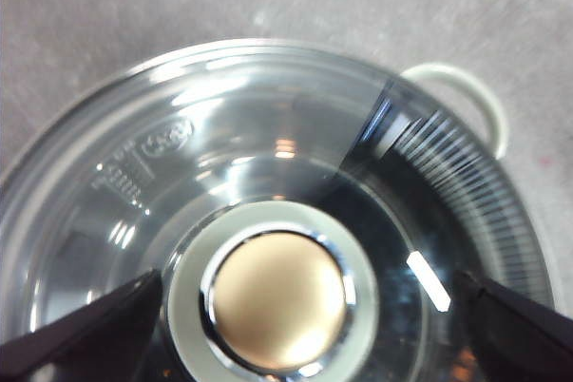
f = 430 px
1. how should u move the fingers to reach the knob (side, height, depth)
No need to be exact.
1 cm to the left; 0 cm down; 1 cm back
